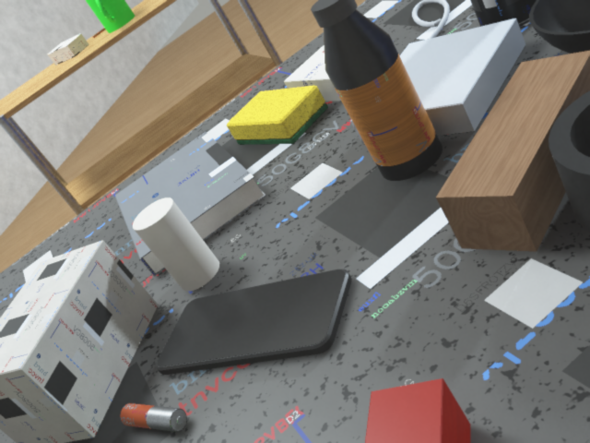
The cylinder near (176, 244) sits twenty-one inches from the camera.
Of the two, the spot at pixel (373, 15) and the box near (69, 344), the farther is the spot at pixel (373, 15).
The camera sees the battery near (154, 417) at a depth of seventeen inches.
Looking through the camera, the bottle near (376, 90) is about nineteen inches away.
In this photo, of the spot at pixel (421, 262) and the spot at pixel (183, 163), the more distant one is the spot at pixel (183, 163).
Between the bottle near (376, 90) and the battery near (154, 417), the distance is ten inches.
The distance from the camera to the spot at pixel (200, 357) is eighteen inches.
The camera depth at the spot at pixel (313, 274) is nineteen inches.
